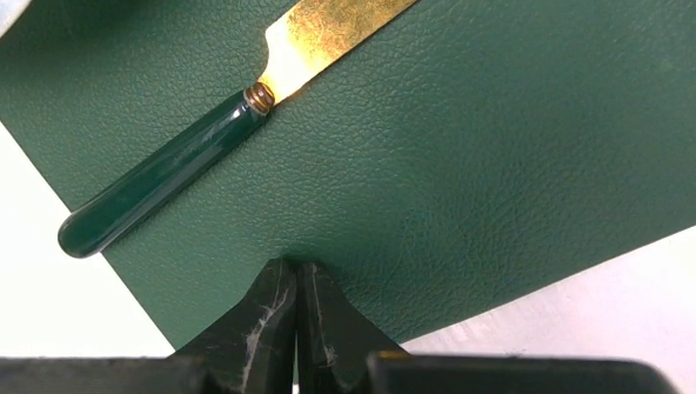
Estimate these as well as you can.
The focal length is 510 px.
Measured from the camera, the surface at x=354, y=35 is 12.3 cm away.
From where the picture was taken, the knife handle at x=165, y=182 is about 14.0 cm away.
The depth of the surface at x=116, y=69 minus the depth of the surface at x=667, y=101 comes out to 2.1 cm.
